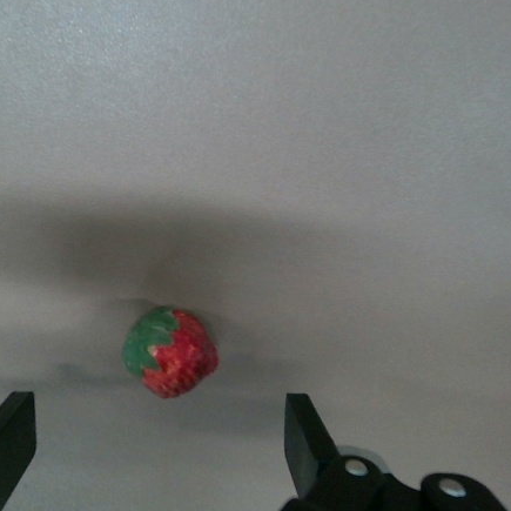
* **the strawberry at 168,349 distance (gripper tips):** 2.5 centimeters
